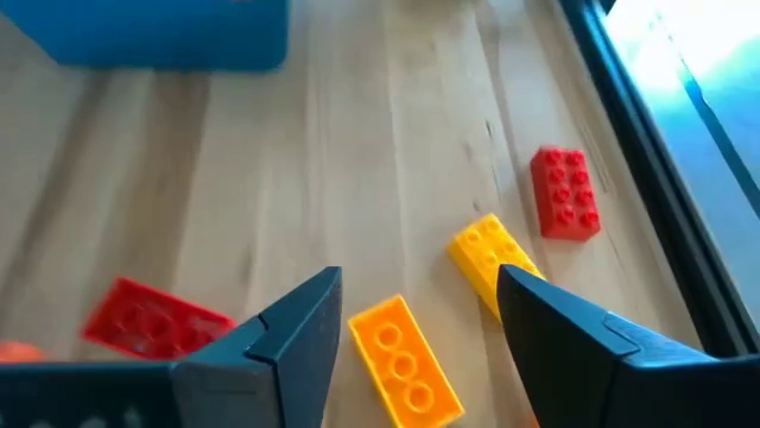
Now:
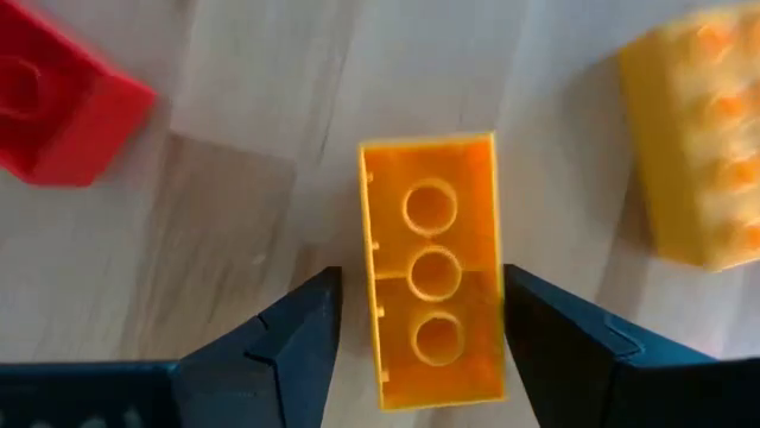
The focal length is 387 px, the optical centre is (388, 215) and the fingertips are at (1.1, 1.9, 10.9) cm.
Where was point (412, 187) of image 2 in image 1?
[377, 330]
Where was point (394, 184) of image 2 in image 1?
[366, 331]
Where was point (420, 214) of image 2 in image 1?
[386, 341]
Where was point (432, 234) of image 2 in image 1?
[395, 348]
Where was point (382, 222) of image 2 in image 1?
[371, 351]
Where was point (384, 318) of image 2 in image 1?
[390, 397]
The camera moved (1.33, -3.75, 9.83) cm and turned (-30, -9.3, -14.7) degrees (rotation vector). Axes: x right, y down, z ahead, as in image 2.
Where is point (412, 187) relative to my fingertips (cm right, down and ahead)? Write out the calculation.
Same point in image 1: (377, 330)
Lens distortion: small
Corrected for the turn = (377, 330) rotated by (30, 9.3, 14.7) degrees = (438, 126)
Shift in y = 126 − 187 = -61 px
Pixels from centre = 126 − 215 = -89 px
Depth = (focal length × move down − pixels from centre × move ahead) / shift = (387 × (-3.75) − (-89) × 9.83) / (-61) = (-1451.25 − (-874.87)) / (-61) = -576.38 / (-61) = 9.4 cm
Right of the camera = (x − centre x) × depth / focal length = (412 − 388) × 9.4 / 387 = 0.6 cm
Down from the camera = (y − centre y) × depth / focal length = (187 − 215) × 9.4 / 387 = -0.7 cm
From the fingertips = (right, down, depth) − fingertips = (0.6, -0.7, 9.4) − (1.1, 1.9, 10.9) = (-0.5, -2.6, -1.5) cm
Would the fingertips close on that exact spot? no
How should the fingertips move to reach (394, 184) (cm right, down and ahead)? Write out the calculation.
Same point in image 1: (366, 331)
Lens distortion: small
Corrected for the turn = (366, 331) rotated by (30, 9.3, 14.7) degrees = (428, 124)
Shift in y = 124 − 184 = -60 px
Pixels from centre = 124 − 215 = -91 px
Depth = (focal length × move down − pixels from centre × move ahead) / shift = (387 × (-3.75) − (-91) × 9.83) / (-60) = (-1451.25 − (-894.53)) / (-60) = -556.72 / (-60) = 9.3 cm
Right of the camera = (x − centre x) × depth / focal length = (394 − 388) × 9.3 / 387 = 0.1 cm
Down from the camera = (y − centre y) × depth / focal length = (184 − 215) × 9.3 / 387 = -0.7 cm
From the fingertips = (right, down, depth) − fingertips = (0.1, -0.7, 9.3) − (1.1, 1.9, 10.9) = (-1.0, -2.6, -1.6) cm
Would the fingertips close on that exact spot? no
